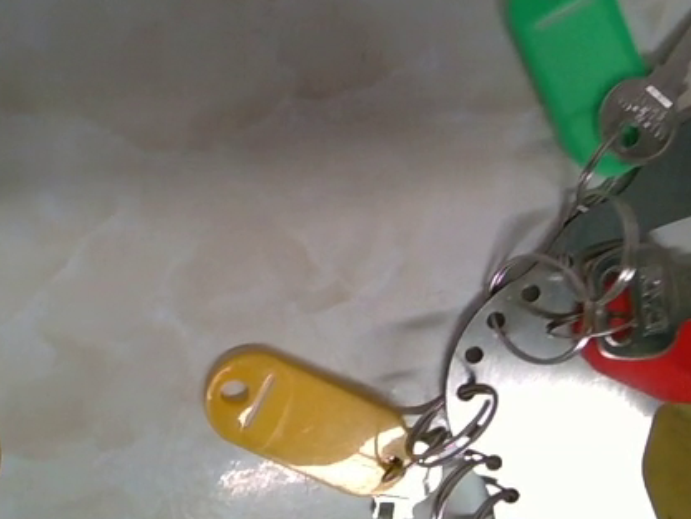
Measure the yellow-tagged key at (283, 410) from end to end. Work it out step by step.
Physical size ≈ 4.9 cm
Edges: (209, 377), (404, 465)
Size in pixels = √((404 − 209)² + (465 − 377)²) = 214 px
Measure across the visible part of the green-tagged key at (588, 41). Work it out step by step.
Physical size ≈ 2.3 cm
Edges: (527, 69), (627, 25)
Size in pixels = √((627 − 527)² + (69 − 25)²) = 109 px
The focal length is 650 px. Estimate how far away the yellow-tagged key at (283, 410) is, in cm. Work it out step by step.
Depth = focal length × physical size ÷ size in pixels = 650 × 4.9 ÷ 214 = 14.9 cm
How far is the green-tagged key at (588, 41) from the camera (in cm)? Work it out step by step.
Depth = focal length × physical size ÷ size in pixels = 650 × 2.3 ÷ 109 = 13.7 cm
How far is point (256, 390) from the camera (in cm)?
14.3
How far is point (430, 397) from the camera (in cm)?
14.8
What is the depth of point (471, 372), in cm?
14.7
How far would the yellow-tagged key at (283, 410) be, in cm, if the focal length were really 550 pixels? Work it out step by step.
Depth = focal length × physical size ÷ size in pixels = 550 × 4.9 ÷ 214 = 12.6 cm
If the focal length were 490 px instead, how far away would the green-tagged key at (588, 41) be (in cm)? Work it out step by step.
Depth = focal length × physical size ÷ size in pixels = 490 × 2.3 ÷ 109 = 10.3 cm
